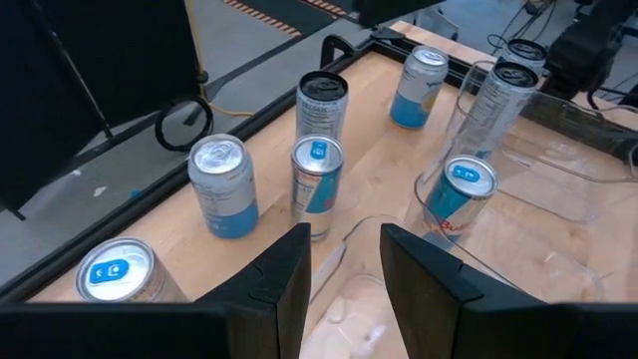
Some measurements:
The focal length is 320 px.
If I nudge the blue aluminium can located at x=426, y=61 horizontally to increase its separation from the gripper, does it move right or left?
right
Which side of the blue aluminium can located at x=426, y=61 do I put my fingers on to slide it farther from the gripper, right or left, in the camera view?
left
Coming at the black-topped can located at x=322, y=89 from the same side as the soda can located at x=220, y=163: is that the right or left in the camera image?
left
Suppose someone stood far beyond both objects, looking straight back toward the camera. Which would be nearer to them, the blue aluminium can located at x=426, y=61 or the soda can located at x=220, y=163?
the blue aluminium can
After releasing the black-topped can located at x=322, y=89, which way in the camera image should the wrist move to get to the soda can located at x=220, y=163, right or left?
left
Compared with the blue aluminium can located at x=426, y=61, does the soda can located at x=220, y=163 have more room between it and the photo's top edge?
yes
